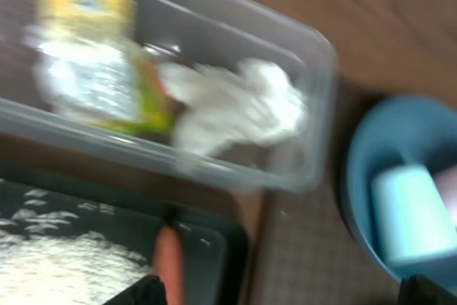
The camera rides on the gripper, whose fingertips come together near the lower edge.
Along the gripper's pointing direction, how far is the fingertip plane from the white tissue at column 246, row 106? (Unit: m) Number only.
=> 0.212
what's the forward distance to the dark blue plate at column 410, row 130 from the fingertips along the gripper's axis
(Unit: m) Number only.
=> 0.313
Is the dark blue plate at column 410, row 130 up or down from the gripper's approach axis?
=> down
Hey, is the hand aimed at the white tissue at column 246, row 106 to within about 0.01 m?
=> no
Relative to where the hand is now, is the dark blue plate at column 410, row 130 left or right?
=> right
